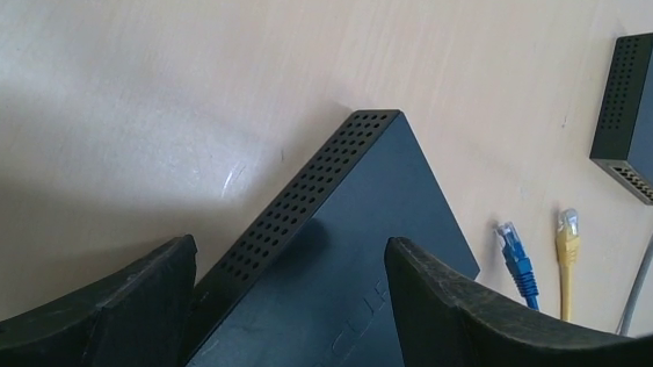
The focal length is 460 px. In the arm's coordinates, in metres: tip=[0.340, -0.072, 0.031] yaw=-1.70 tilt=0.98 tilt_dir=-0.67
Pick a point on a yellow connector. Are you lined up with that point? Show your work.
Yellow connector: pixel (566, 240)
Spot straight below the gripper: (290, 245)
Error right in the picture ≈ 0.263 m
Error up in the picture ≈ -0.035 m
Picture right, in the arm's axes = (cos(yaw), sin(yaw)) = (cos(-1.70), sin(-1.70)) = (-0.129, -0.992)
Picture up, in the arm's axes = (-sin(yaw), cos(yaw)) = (0.992, -0.129)
Move = error right × picture right + error up × picture up = 0.263 × (-0.129, -0.992) + (-0.035) × (0.992, -0.129) = (-0.069, -0.256) m
Goal = tip + move = (0.340, -0.072) + (-0.069, -0.256) = (0.271, -0.328) m
Distance to move = √((-0.069)² + (-0.256)²) = 0.265 m
Lined up (within 0.02 m)? 0.265 ≥ 0.02, so no
